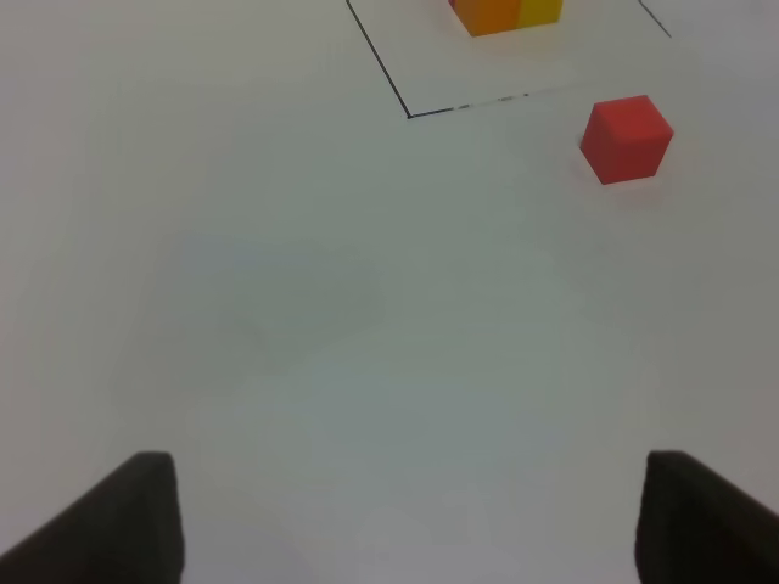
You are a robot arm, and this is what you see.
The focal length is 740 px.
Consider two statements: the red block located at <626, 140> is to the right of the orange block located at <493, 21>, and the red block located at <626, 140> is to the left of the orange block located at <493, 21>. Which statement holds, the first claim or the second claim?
The first claim
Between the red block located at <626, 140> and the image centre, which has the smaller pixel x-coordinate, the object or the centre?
The centre
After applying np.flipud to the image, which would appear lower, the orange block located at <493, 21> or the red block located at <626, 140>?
The orange block
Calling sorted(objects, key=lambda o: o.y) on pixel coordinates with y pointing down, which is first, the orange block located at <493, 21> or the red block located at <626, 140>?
The orange block
